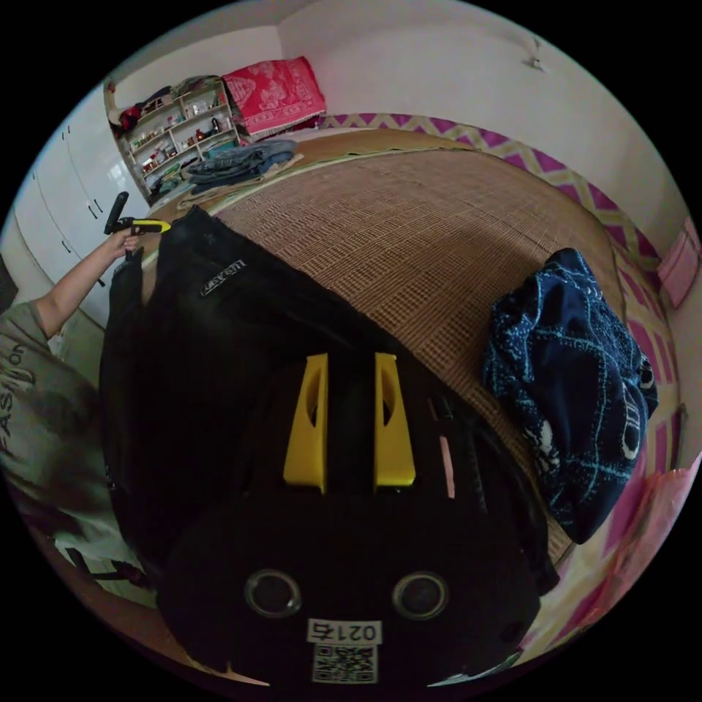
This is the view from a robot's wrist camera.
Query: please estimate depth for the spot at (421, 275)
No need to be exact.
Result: About 26 cm from the camera.
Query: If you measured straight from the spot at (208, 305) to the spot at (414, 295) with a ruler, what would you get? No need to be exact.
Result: Roughly 28 cm in a straight line.
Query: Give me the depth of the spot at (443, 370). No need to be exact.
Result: Close to 20 cm.
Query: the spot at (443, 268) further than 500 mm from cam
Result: No.
